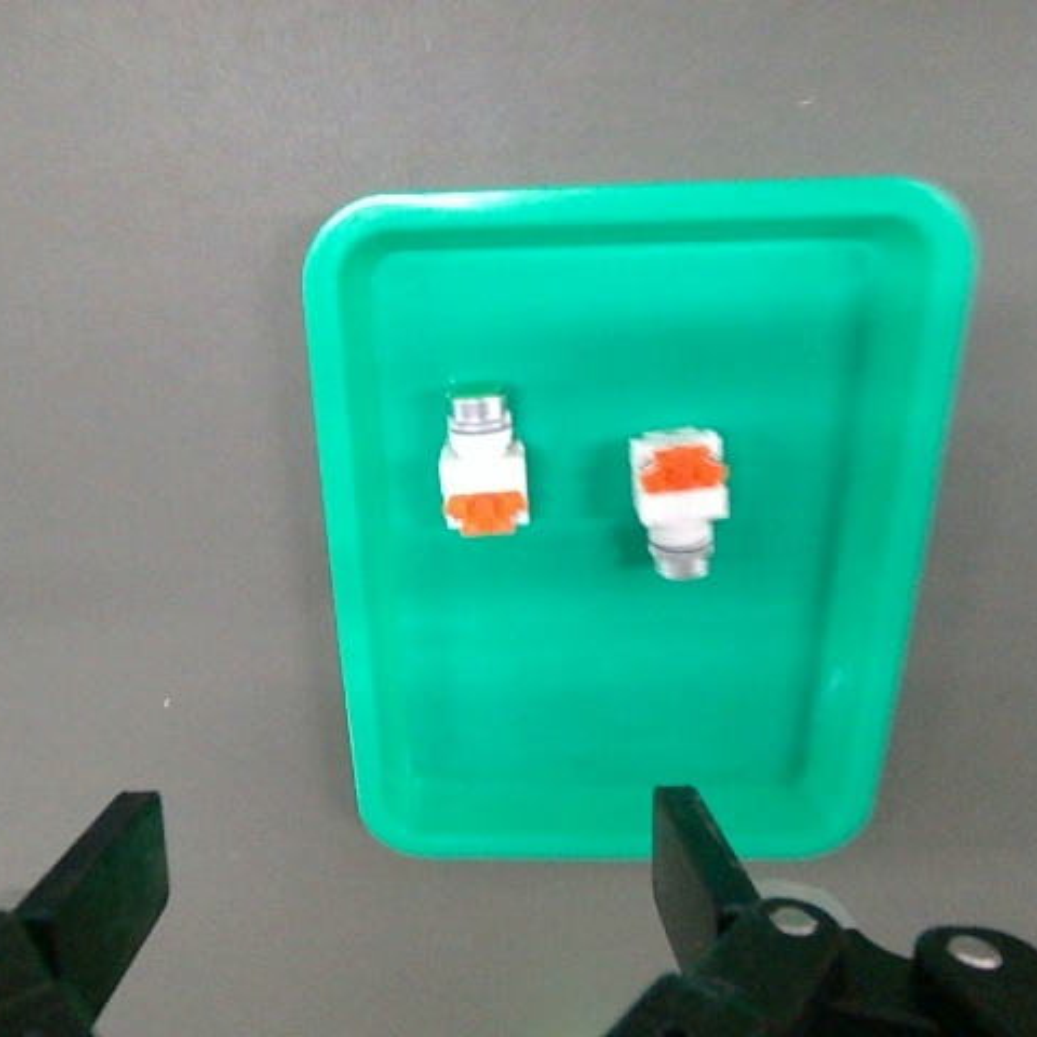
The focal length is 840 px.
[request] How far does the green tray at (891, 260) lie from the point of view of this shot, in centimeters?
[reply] Roughly 34.2 cm.
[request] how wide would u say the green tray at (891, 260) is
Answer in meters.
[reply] Roughly 0.266 m.
